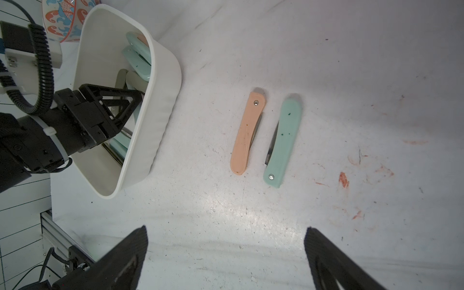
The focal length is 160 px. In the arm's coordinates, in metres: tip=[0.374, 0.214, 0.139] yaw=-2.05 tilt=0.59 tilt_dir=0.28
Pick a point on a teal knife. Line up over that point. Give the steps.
Teal knife: at (282, 141)
Going straight down, the gripper lands at: (266, 183)
Gap right in the picture ≈ 0.020 m
Gap up in the picture ≈ 0.051 m
Picture right, in the arm's axes = (cos(yaw), sin(yaw)) = (cos(-2.05), sin(-2.05)) = (-0.461, -0.887)
Picture up, in the arm's axes = (-sin(yaw), cos(yaw)) = (0.887, -0.461)
Move = gap right × picture right + gap up × picture up = 0.020 × (-0.461, -0.887) + 0.051 × (0.887, -0.461) = (0.036, -0.041) m
New position = tip + move = (0.374, 0.214) + (0.036, -0.041) = (0.410, 0.173) m
Length of the move = √(0.036² + (-0.041)²) = 0.055 m
Lined up already (within 0.02 m)? 0.055 ≥ 0.02, so no
